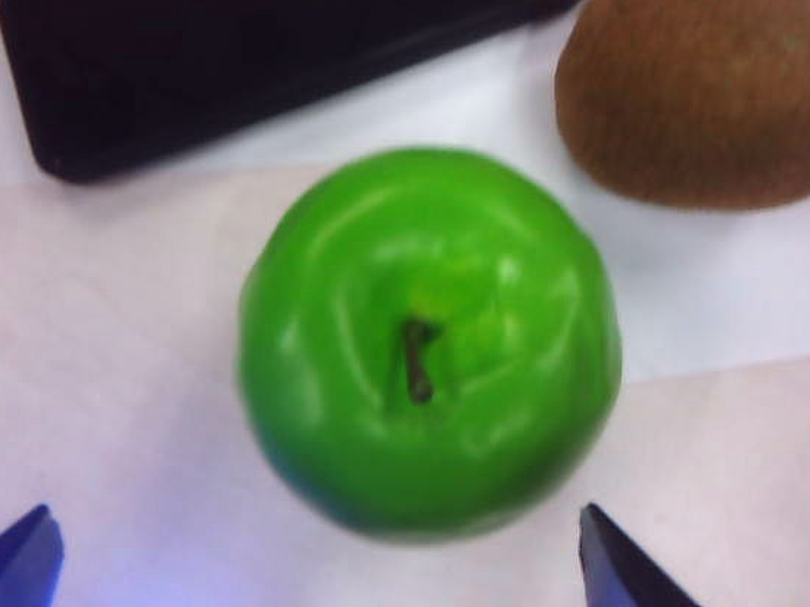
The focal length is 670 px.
If I put my fingers on the right side of the brown fuzzy kiwi, from the camera's view, are they between the brown fuzzy kiwi and the black phone? No
To make the black phone bump the brown fuzzy kiwi by a sideways shove, should the shove go rightward or leftward, as the camera sees it? Rightward
